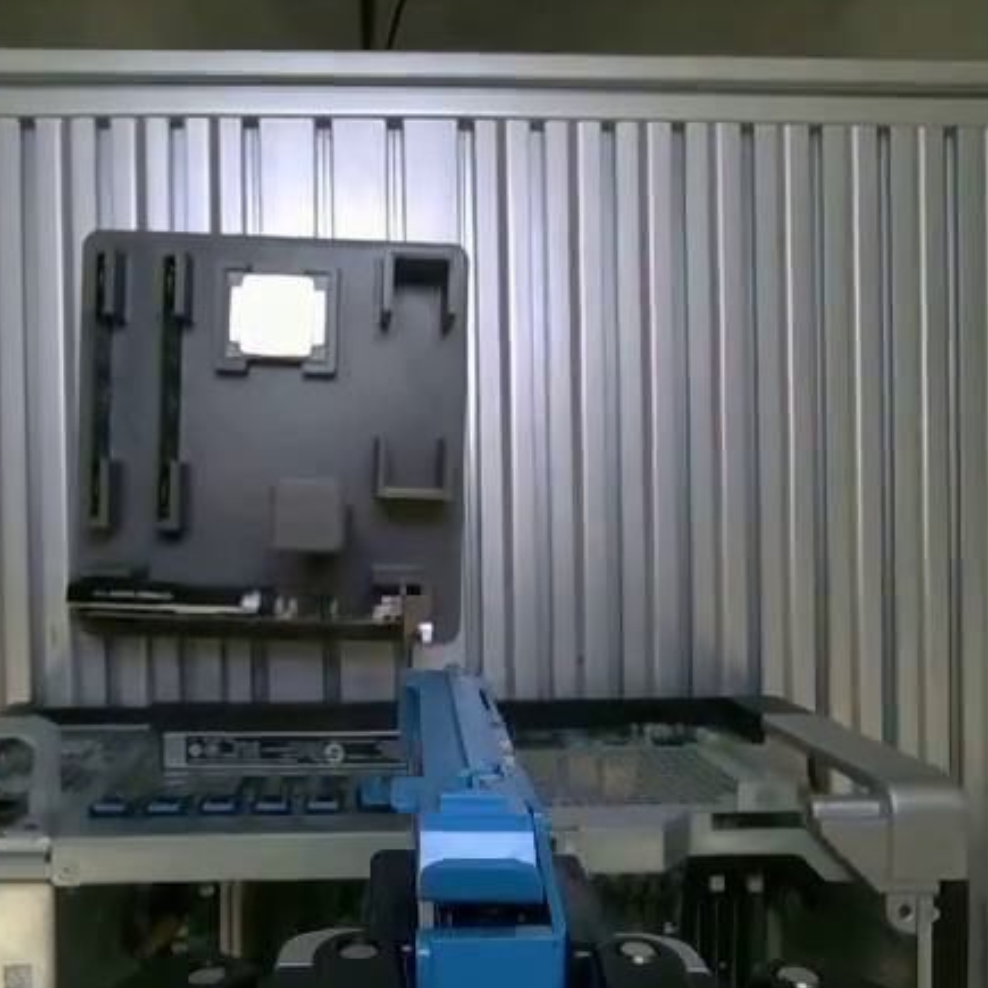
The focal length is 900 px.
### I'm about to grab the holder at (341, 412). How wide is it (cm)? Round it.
20 cm

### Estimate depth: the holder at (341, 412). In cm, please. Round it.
48 cm

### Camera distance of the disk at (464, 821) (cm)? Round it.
13 cm

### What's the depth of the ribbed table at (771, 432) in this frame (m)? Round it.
0.50 m

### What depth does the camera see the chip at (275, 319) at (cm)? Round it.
46 cm

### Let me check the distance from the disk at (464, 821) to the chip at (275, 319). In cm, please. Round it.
38 cm

